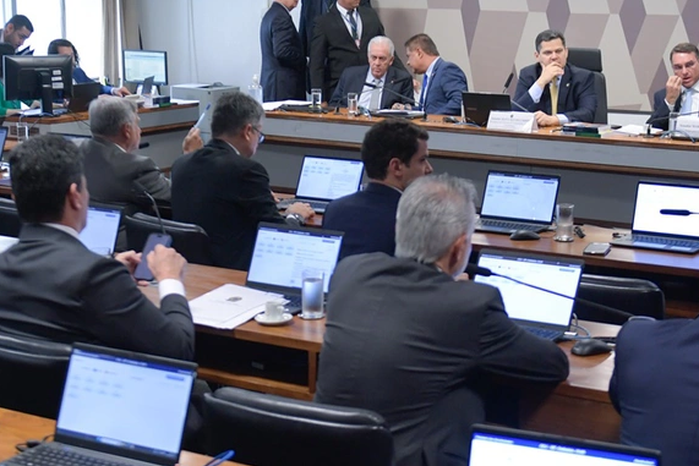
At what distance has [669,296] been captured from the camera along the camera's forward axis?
511 centimetres

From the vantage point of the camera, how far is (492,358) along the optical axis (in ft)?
9.48

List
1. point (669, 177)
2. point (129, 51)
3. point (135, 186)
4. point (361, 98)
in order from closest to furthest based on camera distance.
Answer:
point (135, 186) → point (669, 177) → point (361, 98) → point (129, 51)

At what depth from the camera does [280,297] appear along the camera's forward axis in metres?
3.91

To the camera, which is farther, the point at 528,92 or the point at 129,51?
the point at 129,51

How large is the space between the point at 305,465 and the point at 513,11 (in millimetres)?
7696

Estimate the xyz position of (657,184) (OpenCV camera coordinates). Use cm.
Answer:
(134, -21, 526)

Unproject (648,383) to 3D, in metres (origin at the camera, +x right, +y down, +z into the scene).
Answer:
(0.62, 0.31, 2.52)

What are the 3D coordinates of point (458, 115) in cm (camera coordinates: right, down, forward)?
(69, -74, 765)

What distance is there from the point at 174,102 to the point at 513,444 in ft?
25.3

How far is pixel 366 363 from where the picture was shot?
111 inches

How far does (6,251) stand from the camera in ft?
10.7

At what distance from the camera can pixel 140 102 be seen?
29.6 feet

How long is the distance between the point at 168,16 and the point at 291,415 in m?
9.81

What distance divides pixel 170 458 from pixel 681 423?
3.46ft

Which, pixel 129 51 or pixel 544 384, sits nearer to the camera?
pixel 544 384

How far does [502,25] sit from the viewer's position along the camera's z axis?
9.90 meters

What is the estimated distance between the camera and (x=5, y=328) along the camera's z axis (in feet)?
10.5

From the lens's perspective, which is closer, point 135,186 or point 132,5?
point 135,186

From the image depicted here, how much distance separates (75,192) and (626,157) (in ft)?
13.2

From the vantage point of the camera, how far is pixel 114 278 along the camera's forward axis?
311cm

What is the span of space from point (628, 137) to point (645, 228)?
4.70 ft

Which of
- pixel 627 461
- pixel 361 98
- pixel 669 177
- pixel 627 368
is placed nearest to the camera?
pixel 627 461
